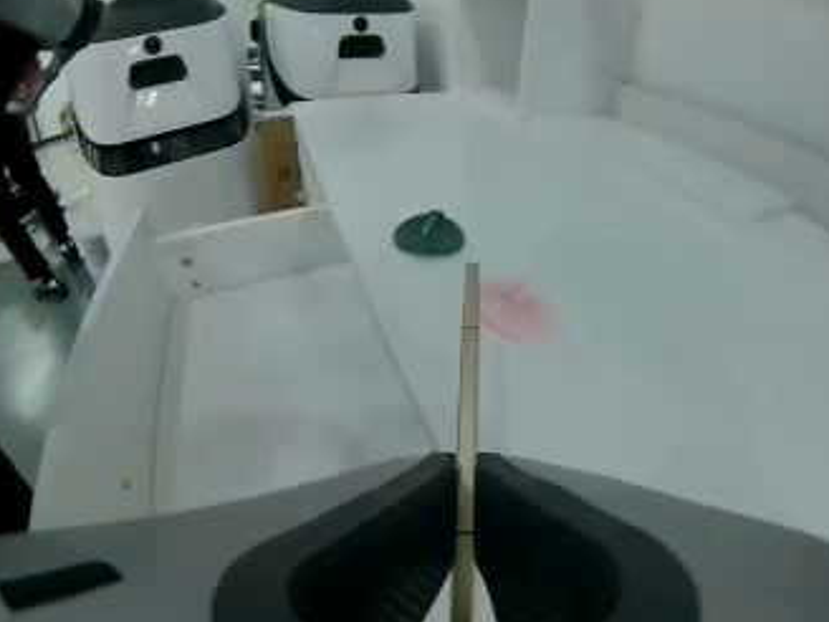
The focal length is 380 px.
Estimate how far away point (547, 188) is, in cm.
40.0
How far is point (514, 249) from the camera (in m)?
0.298
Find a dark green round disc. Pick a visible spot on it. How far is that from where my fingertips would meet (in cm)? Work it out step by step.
Where the fingertips would meet: at (440, 444), depth ≈ 10.7 cm
Dark green round disc: at (428, 233), depth ≈ 28.0 cm
Forward = object depth - fingertip depth = 28.0 - 10.7 = 17.3 cm
Right of the fingertips ≈ -1.9 cm
Down from the fingertips ≈ -7.7 cm
Total distance = √(forward² + right² + down²) = √(17.3² + (-1.9)² + (-7.7)²) = 19.0 cm
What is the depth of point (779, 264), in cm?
31.5
